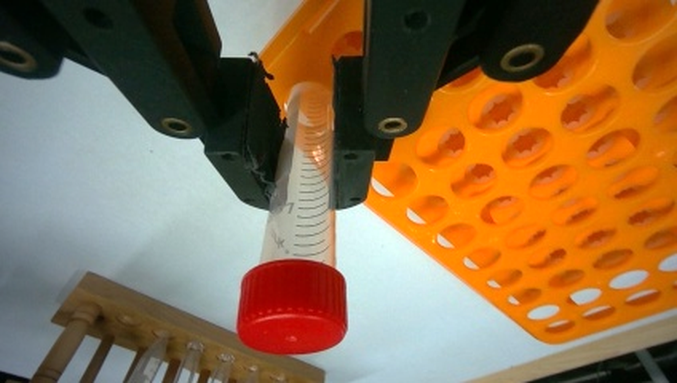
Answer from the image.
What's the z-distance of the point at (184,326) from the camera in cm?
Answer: 28.6
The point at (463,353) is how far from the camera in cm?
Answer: 33.0
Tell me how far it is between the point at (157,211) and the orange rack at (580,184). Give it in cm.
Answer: 22.7
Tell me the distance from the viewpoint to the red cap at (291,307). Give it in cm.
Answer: 5.6
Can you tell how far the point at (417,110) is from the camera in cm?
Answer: 6.6
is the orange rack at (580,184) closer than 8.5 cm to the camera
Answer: No
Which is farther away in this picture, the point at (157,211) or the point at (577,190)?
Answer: point at (157,211)
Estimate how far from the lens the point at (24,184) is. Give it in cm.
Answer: 20.6
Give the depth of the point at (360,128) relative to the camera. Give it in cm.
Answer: 7.6
